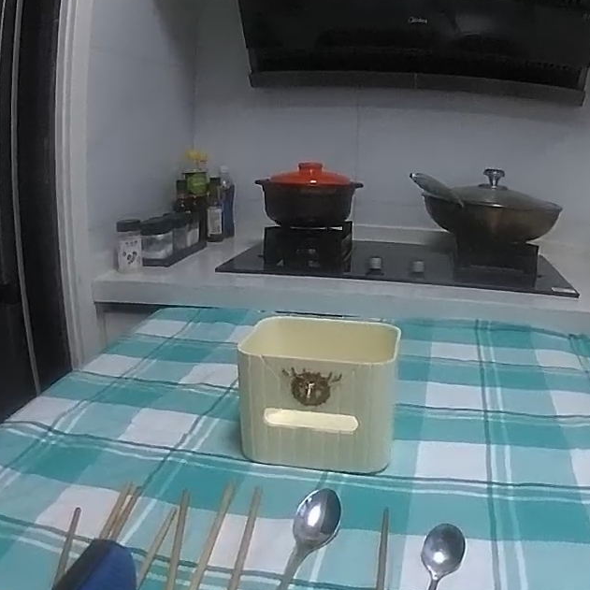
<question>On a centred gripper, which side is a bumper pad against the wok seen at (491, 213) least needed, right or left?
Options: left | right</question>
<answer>left</answer>
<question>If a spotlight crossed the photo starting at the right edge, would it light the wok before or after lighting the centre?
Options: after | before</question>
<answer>before</answer>
